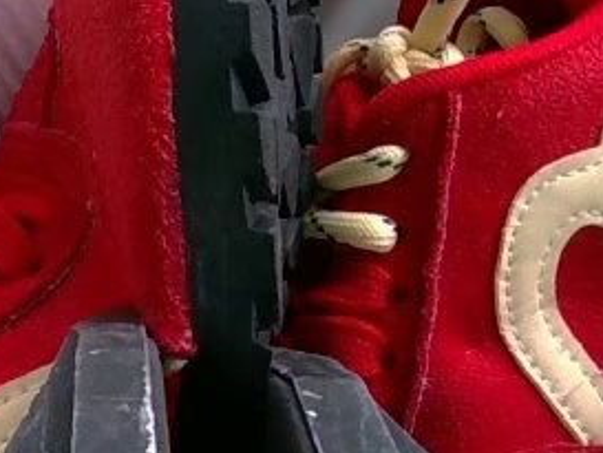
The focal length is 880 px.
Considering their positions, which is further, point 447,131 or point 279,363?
point 447,131

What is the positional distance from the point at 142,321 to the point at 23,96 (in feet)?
0.210

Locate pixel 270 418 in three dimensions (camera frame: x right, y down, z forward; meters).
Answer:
(-0.003, 0.018, 0.083)

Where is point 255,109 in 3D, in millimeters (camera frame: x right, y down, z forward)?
(-5, -12, 96)

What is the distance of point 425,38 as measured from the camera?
0.465ft

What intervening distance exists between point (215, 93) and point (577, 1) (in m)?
0.076

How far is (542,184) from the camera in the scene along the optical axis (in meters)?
0.128

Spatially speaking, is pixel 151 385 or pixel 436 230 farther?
pixel 436 230

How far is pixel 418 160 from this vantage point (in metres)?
0.123

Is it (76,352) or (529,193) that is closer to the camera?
(76,352)

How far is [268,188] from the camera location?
0.095 metres

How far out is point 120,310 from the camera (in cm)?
9.5

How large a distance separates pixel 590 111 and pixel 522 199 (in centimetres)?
1.7

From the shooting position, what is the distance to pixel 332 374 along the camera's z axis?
0.085 metres

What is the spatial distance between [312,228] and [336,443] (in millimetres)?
49

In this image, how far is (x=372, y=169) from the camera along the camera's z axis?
0.123m

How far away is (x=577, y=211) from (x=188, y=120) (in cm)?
6.1

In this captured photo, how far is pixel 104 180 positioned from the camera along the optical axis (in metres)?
0.098

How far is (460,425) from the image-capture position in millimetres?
114

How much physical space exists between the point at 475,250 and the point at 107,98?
0.174ft

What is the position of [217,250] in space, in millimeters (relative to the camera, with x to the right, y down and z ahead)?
(-9, 3, 91)
